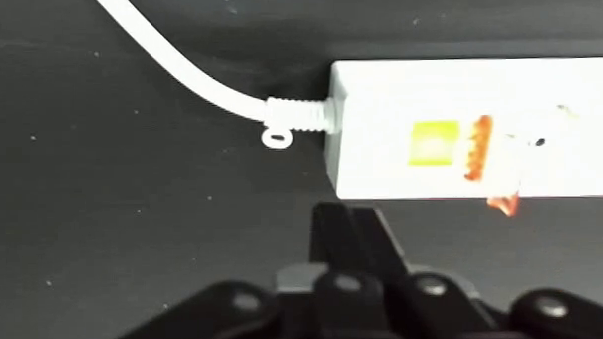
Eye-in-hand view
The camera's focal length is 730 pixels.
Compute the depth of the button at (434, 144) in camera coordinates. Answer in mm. 315
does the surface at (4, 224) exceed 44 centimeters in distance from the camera nope
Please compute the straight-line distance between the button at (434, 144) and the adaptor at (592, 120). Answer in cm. 7.1
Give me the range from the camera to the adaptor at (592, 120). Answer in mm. 329
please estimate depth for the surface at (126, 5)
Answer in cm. 29.9
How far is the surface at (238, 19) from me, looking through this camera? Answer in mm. 311
